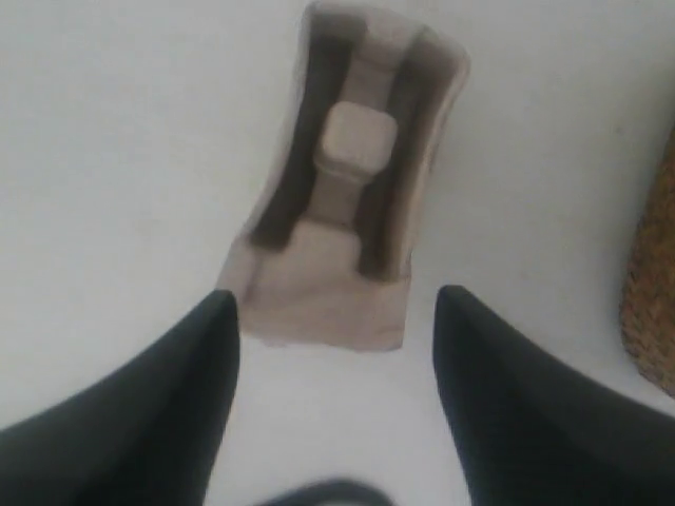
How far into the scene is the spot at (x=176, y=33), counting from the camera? about 238 mm
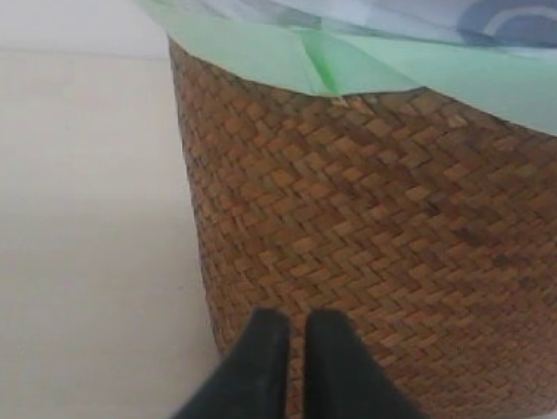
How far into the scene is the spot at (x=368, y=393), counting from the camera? about 91 mm
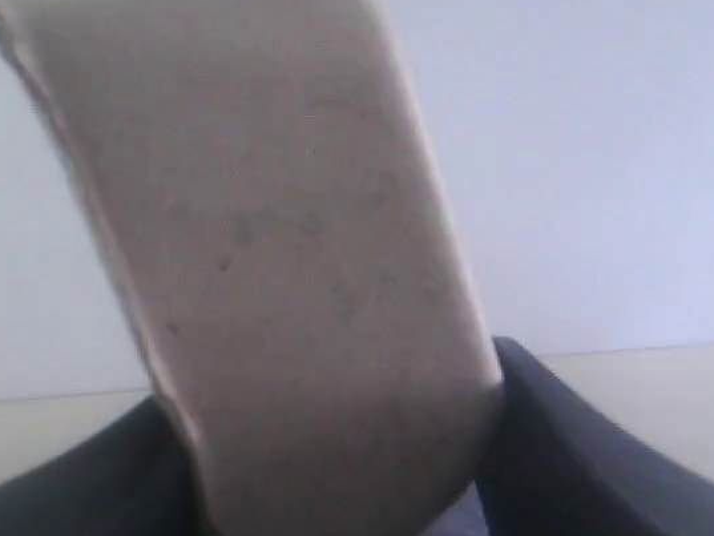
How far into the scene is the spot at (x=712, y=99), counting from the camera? about 642 mm
